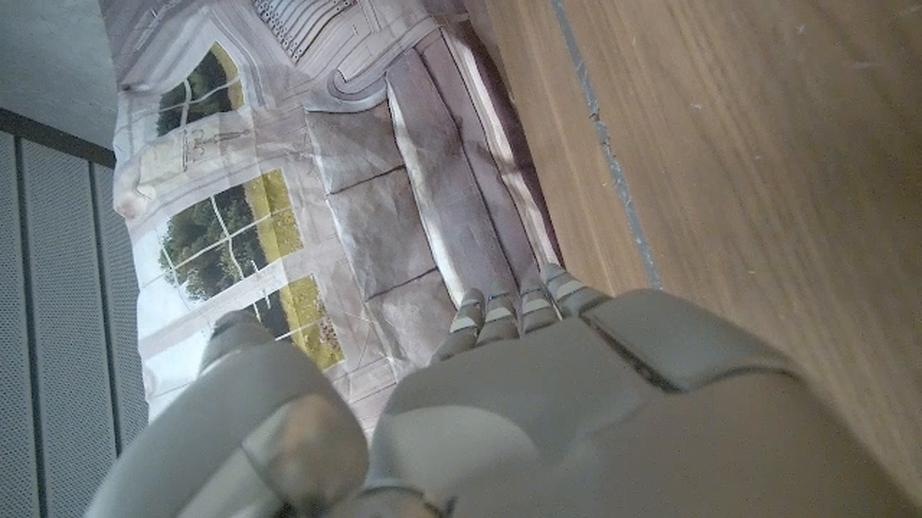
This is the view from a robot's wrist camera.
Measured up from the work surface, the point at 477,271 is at 14 centimeters.
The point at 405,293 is 27 centimeters above the work surface.
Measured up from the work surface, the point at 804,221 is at 0 centimeters.
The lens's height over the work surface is 13 centimeters.
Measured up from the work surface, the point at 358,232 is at 31 centimeters.
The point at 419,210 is 21 centimeters above the work surface.
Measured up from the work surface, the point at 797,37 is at 0 centimeters.
